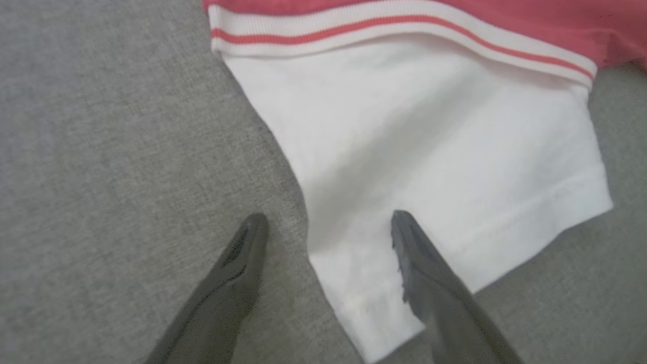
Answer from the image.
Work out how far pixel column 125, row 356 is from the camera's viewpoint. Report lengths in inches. 3.0 inches
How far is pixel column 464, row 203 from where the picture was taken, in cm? 11.2 centimeters
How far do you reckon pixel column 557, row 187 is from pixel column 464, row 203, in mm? 39 millimeters
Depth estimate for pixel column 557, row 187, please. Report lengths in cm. 11.7 centimeters
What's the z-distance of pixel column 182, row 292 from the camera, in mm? 83 millimeters
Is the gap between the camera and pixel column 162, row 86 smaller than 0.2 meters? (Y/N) Y
